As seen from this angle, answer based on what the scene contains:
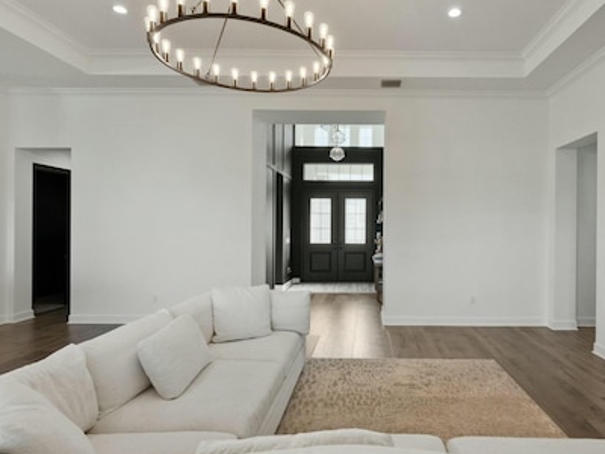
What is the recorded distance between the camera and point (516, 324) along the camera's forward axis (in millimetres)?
5641

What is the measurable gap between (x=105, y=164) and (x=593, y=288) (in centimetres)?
689

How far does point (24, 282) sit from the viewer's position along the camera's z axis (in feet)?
22.5

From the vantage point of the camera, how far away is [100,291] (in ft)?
21.4

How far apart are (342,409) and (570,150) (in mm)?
4515

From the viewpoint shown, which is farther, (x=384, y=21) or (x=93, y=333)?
(x=93, y=333)

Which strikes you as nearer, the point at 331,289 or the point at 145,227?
the point at 145,227

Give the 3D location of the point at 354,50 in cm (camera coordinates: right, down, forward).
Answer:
(64, -211, 526)

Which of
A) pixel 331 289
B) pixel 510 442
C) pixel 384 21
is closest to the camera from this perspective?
pixel 510 442

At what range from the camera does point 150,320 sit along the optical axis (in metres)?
3.03

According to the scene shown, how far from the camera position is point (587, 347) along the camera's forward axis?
460 cm

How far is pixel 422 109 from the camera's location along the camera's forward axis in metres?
5.88

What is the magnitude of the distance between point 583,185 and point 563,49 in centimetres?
217

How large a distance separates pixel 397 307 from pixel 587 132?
318 cm

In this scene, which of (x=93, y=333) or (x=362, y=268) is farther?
(x=362, y=268)

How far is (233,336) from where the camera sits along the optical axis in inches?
143

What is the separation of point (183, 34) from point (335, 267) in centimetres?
686

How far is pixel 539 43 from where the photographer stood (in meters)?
4.60

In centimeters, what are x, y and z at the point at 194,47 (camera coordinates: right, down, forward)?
(-125, -215, 557)

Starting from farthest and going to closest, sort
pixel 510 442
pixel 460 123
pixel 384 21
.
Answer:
pixel 460 123 > pixel 384 21 > pixel 510 442

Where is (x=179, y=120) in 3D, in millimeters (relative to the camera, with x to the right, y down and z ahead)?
(-1631, -1456, 6367)

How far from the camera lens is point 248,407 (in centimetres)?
230

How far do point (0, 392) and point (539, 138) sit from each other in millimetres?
6068
